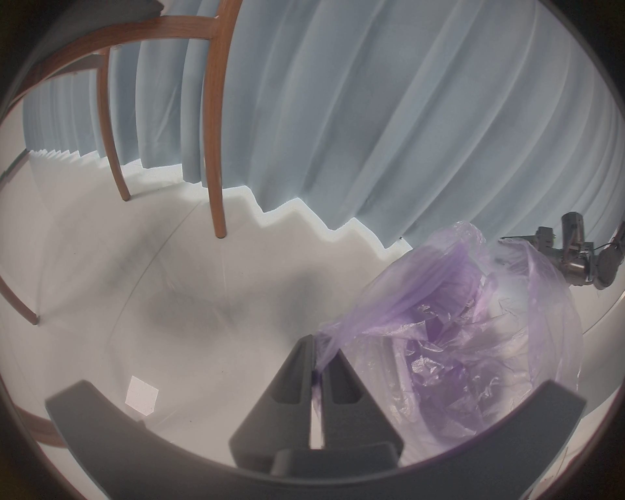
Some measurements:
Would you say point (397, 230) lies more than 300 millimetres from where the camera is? yes
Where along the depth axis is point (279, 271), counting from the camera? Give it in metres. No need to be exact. 0.38 metres, roughly.
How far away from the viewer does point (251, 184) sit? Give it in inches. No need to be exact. It's about 18 inches away.
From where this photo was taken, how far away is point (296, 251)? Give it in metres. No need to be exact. Estimated at 0.43 metres.
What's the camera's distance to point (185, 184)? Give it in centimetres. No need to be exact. 44 centimetres.
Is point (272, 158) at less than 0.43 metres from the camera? yes
